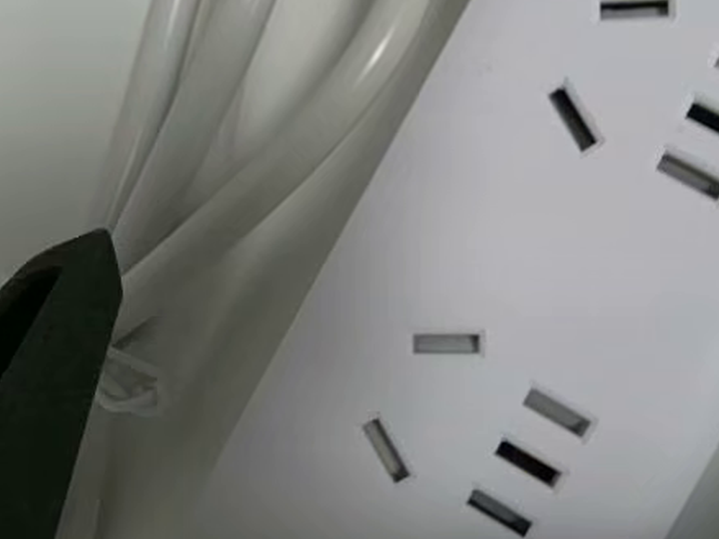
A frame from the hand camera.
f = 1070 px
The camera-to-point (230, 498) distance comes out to 0.13 m.
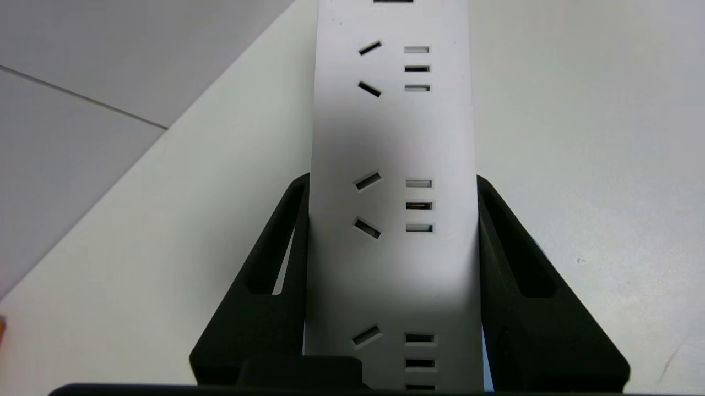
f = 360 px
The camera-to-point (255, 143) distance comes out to 0.35 m.
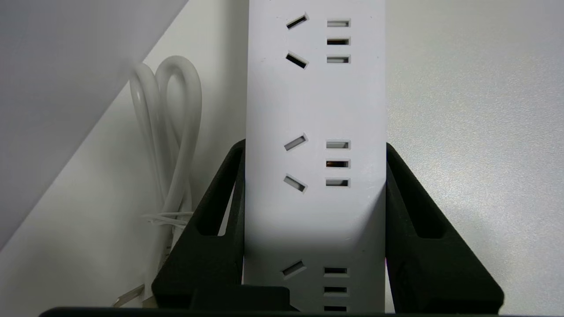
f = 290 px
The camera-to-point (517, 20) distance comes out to 0.15 m.
